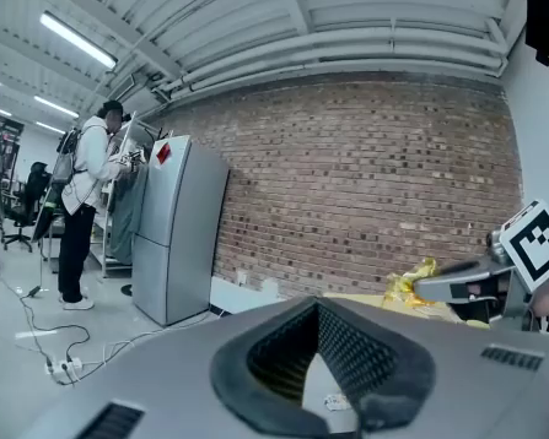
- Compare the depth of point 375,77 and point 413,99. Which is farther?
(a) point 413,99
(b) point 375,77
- (b)
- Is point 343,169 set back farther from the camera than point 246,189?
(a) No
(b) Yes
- (a)
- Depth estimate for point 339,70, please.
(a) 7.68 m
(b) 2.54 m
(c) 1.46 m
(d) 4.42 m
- (c)
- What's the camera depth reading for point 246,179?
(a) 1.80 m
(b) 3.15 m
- (a)
